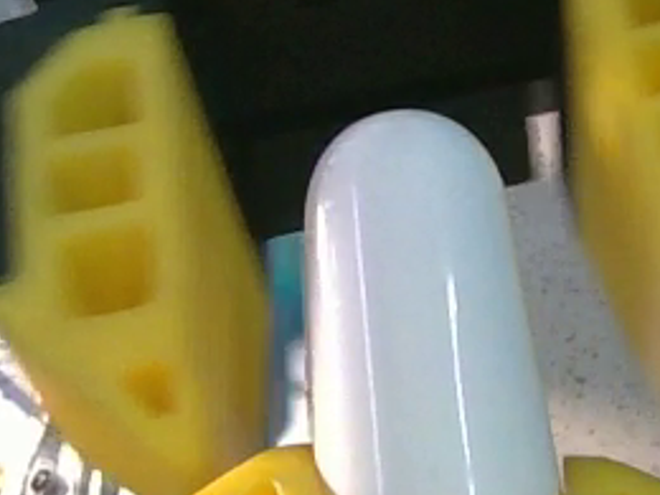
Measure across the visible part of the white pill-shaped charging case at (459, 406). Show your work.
Physical span ≈ 2.0 cm
Endpoints: (312, 432), (542, 392)
Apparent span = √((542 - 312)² + (432 - 392)²) = 233 px
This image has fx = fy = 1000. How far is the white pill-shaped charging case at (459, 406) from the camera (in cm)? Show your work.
Depth = focal length · physical span / apparent span = 1000 · 2.0 / 233 = 8.6 cm
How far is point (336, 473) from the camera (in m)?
0.082
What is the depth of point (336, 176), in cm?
9.7
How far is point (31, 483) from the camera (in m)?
0.431
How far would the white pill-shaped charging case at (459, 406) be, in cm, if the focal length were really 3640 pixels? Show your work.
Depth = focal length · physical span / apparent span = 3640 · 2.0 / 233 = 31.2 cm
